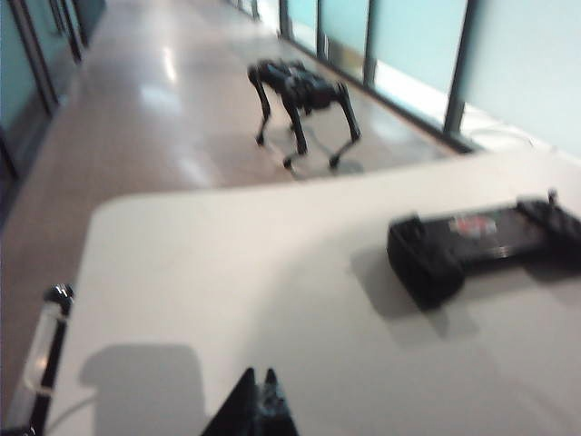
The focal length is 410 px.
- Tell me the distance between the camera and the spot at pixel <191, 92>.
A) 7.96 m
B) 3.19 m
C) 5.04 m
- B)
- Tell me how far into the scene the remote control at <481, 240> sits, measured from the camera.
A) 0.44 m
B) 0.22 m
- A)
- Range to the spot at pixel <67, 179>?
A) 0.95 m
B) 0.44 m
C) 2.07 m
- C)
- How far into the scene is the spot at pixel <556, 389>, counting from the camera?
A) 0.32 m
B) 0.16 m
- A)
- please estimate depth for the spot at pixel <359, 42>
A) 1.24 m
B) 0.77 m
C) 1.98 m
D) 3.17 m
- D)
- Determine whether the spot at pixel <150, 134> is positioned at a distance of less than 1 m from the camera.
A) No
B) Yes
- A)
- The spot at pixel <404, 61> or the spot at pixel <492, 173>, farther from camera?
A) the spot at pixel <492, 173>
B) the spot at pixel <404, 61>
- B)
